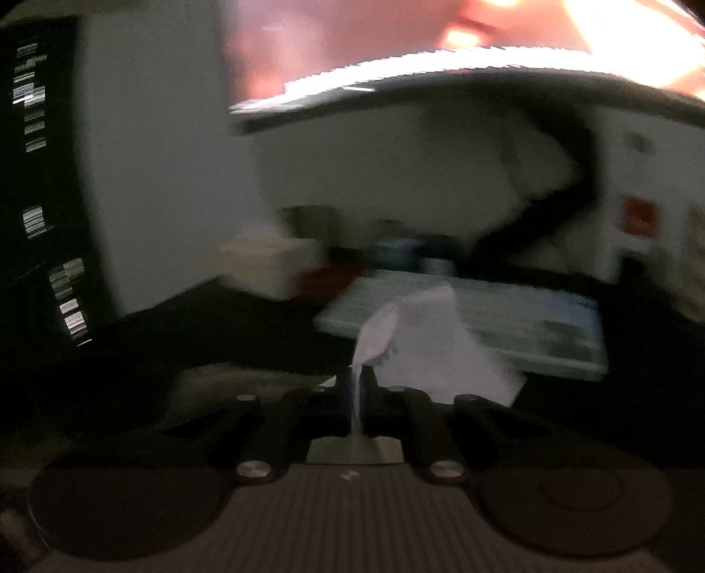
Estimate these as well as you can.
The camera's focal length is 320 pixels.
Question: what is distance of point 318,41 to the camera
1) 2.6 inches
2) 11.7 inches
3) 5.5 inches
Answer: 2)

Question: Please tell me the depth of point 411,344 as seen from the camera.
1) 17.2 inches
2) 6.0 inches
3) 10.2 inches
Answer: 2)

Question: Which object, point 453,156 or point 500,306, has more distance to the camera?
1) point 500,306
2) point 453,156
Answer: 2)

Question: So is point 602,226 further from the camera than 10 inches, would you say?
1) No
2) Yes
Answer: 2)

